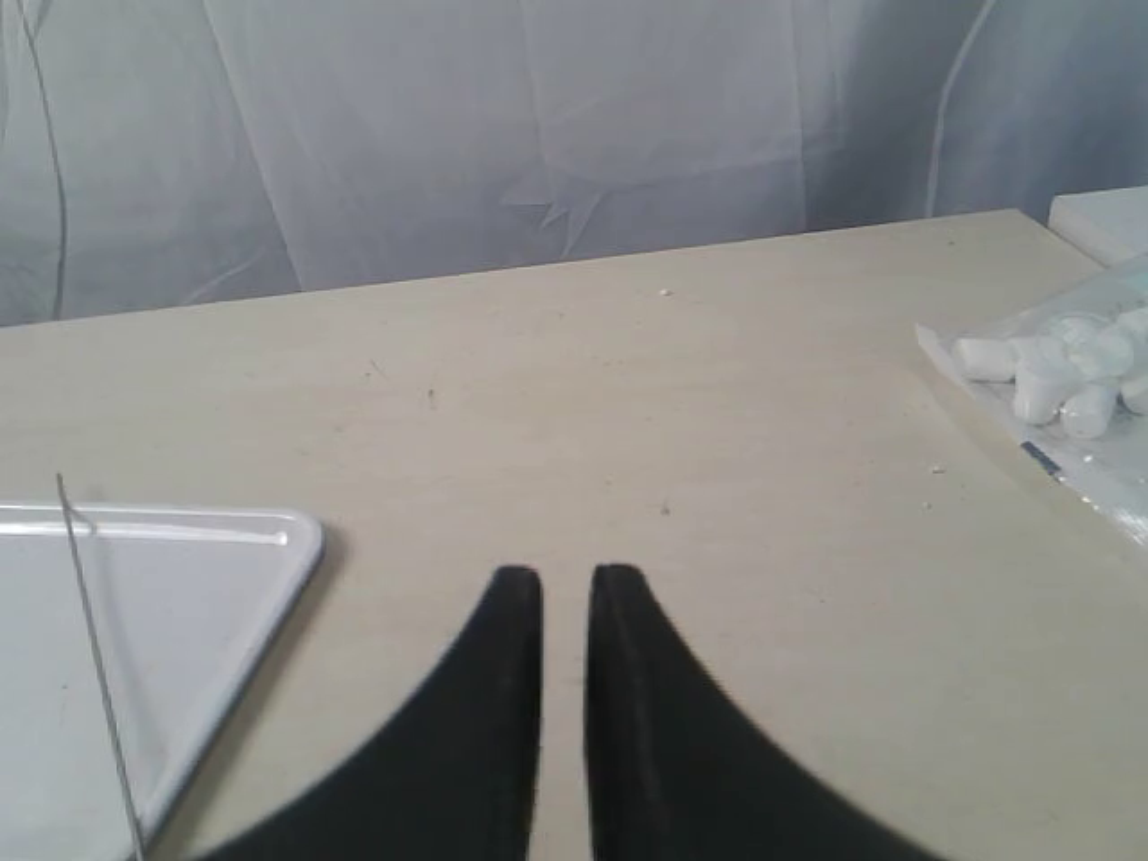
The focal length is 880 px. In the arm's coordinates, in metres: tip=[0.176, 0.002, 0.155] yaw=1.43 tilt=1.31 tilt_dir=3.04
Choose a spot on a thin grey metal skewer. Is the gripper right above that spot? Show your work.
Thin grey metal skewer: pixel (65, 506)
Going straight down, the gripper lands: below the picture
Error right in the picture ≈ -0.290 m
Error up in the picture ≈ 0.270 m
Picture right, in the arm's axes = (cos(yaw), sin(yaw)) = (cos(1.43), sin(1.43)) = (0.140, 0.990)
Picture up, in the arm's axes = (-sin(yaw), cos(yaw)) = (-0.990, 0.140)
Move = error right * picture right + error up * picture up = -0.290 * (0.140, 0.990) + 0.270 * (-0.990, 0.140) = (-0.308, -0.249) m
Target = tip + move = (0.176, 0.002) + (-0.308, -0.249) = (-0.132, -0.247) m
Length of the move = sqrt((-0.308)^2 + (-0.249)^2) = 0.396 m
Lined up (within 0.02 m)? 0.396 >= 0.02, so no
